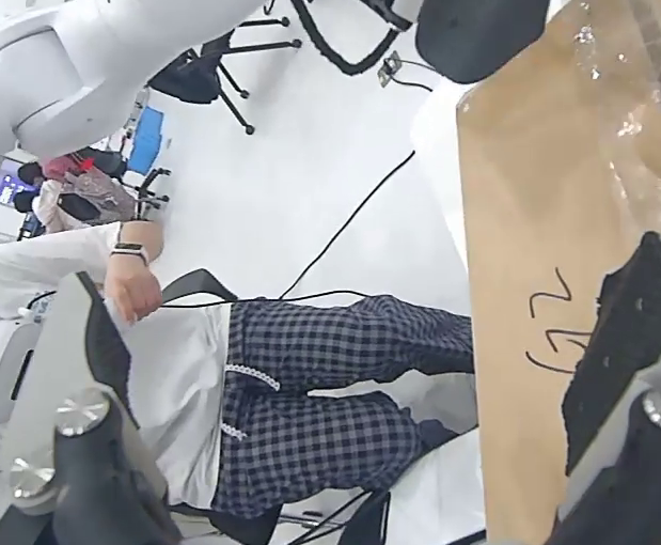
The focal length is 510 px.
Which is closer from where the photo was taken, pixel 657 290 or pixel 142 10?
pixel 657 290

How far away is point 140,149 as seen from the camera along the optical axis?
4.50 metres

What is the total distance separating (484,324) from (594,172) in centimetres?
8.6

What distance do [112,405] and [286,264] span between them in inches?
80.62

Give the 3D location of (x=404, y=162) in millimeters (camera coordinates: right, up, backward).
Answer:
(224, 353, -1628)

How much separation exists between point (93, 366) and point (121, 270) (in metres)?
0.82

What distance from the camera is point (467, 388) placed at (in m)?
1.15

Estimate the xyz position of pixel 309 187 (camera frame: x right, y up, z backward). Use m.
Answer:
(-0.108, 0.356, -2.159)

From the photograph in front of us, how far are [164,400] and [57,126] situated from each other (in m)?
0.57

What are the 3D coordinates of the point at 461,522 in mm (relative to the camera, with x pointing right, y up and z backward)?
(175, -343, -696)

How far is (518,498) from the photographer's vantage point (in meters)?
0.20

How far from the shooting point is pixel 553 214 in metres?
0.22

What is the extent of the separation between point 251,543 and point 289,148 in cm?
184.5

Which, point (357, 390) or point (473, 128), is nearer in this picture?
point (473, 128)

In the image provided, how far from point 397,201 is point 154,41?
127.6cm

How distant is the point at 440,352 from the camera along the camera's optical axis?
2.985 ft

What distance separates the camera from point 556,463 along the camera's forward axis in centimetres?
19.2

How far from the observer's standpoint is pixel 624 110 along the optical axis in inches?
7.82

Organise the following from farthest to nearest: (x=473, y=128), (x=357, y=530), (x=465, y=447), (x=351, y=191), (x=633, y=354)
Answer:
(x=351, y=191), (x=357, y=530), (x=465, y=447), (x=473, y=128), (x=633, y=354)

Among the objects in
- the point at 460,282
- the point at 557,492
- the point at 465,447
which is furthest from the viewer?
the point at 460,282

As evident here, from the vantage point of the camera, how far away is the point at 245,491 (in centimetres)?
87.8

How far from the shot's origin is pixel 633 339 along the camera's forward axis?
0.08 meters

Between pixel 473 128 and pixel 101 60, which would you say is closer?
pixel 473 128
